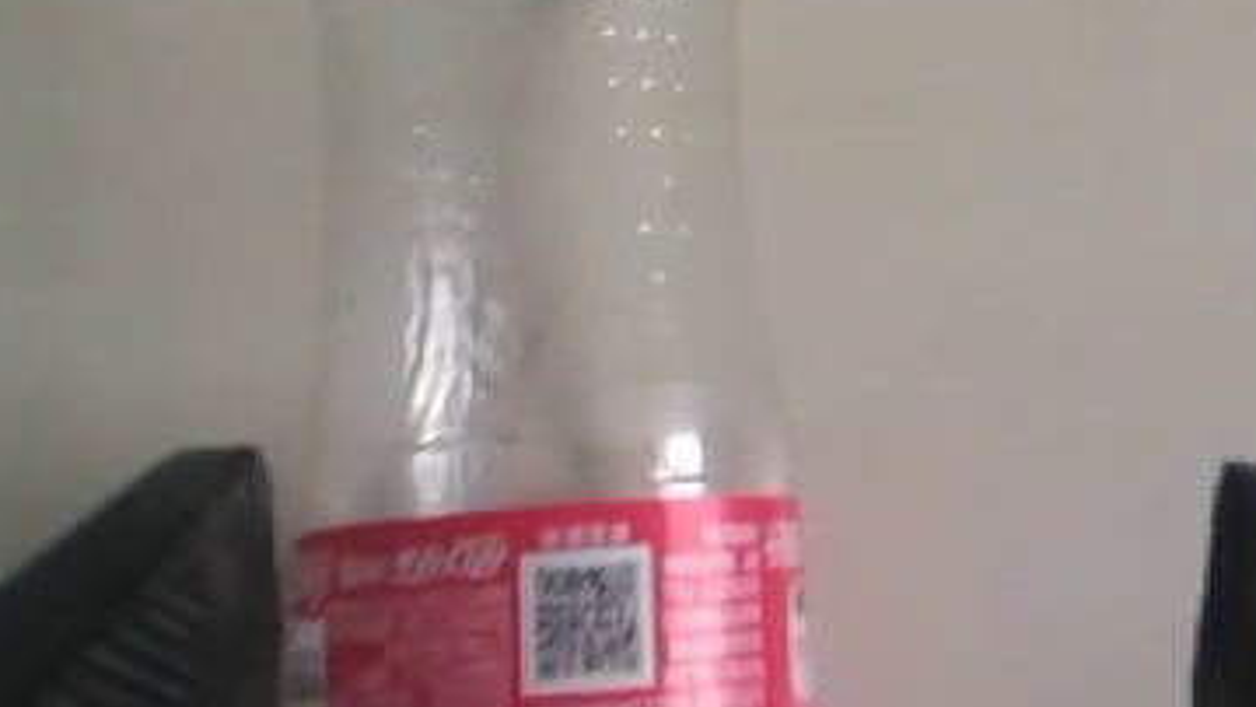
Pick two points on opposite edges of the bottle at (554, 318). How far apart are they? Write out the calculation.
Physical span ≈ 6.3 cm
Opposite edges: (327, 318), (757, 318)
Apparent span = 757 - 327 = 430 px
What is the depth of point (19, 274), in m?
0.247
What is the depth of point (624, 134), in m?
0.264
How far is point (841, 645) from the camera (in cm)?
24.7
